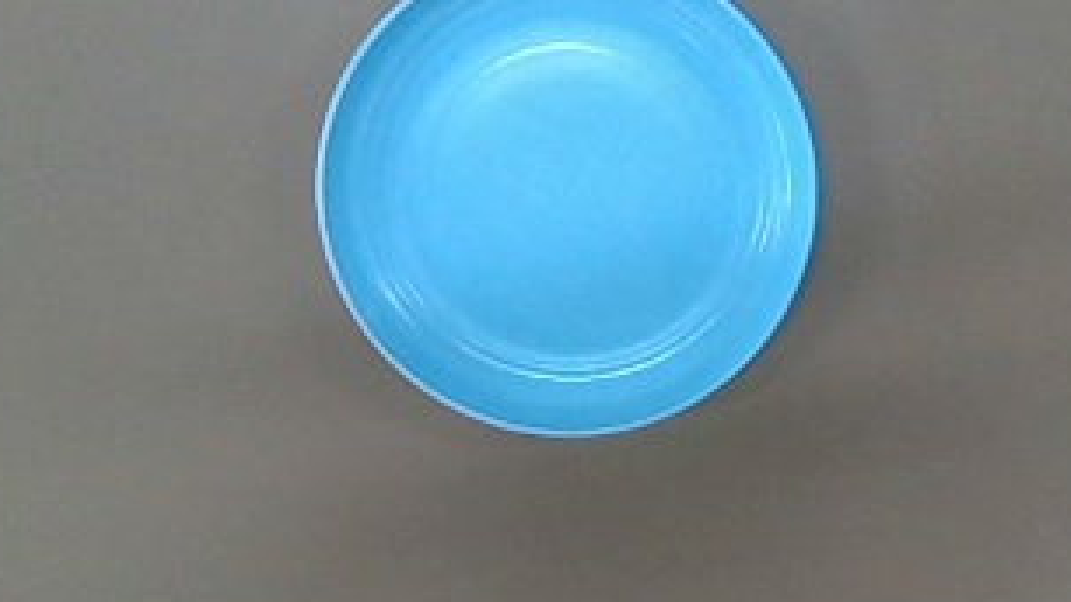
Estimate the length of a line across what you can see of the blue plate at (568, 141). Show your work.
True size ≈ 19.4 cm
Edges: (320, 189), (813, 189)
Size in the image = 813 - 320 = 493 px
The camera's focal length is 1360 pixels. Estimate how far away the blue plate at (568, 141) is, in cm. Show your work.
Depth = focal length · true size / size in the image = 1360 · 19.4 / 493 = 53.5 cm
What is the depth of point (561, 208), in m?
0.551
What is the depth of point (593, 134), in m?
0.545
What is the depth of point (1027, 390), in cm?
57.5
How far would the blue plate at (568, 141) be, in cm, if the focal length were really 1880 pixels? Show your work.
Depth = focal length · true size / size in the image = 1880 · 19.4 / 493 = 74.0 cm
